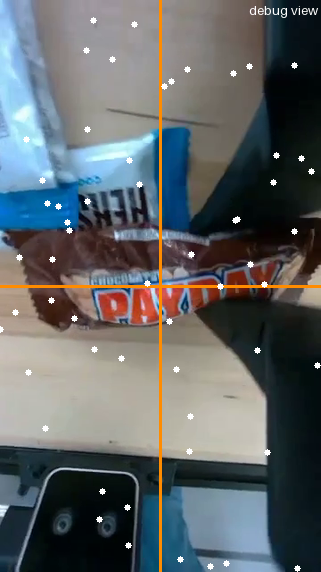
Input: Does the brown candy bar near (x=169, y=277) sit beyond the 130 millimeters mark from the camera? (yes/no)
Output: no
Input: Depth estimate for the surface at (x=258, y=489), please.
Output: 152 millimeters.
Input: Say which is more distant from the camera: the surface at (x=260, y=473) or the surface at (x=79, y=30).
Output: The surface at (x=260, y=473), it's more distant.
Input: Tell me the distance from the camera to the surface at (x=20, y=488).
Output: 133 millimeters, roughly.
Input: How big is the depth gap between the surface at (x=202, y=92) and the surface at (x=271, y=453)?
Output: My estimate is 51 millimeters.
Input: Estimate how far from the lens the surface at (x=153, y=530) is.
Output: 134 millimeters, roughly.
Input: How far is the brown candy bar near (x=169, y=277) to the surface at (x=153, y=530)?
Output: About 129 millimeters apart.
